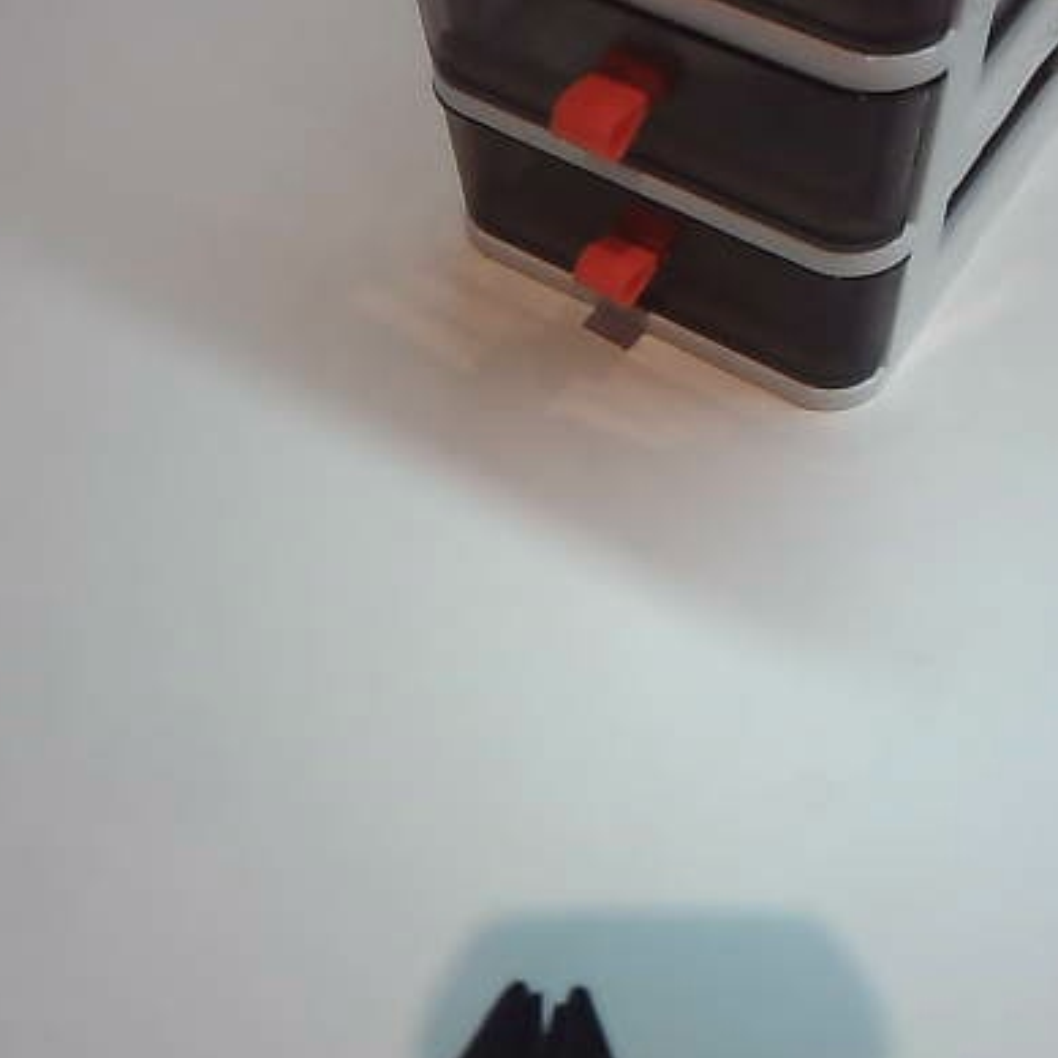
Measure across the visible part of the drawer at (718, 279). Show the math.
Real size: about 12.3 cm
Endpoints: (465, 195), (891, 336)
Size in the image = sqrt((891 - 465)^2 + (336 - 195)^2) = 449 px
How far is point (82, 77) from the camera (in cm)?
39.3
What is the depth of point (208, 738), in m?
0.277
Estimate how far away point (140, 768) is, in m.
0.273
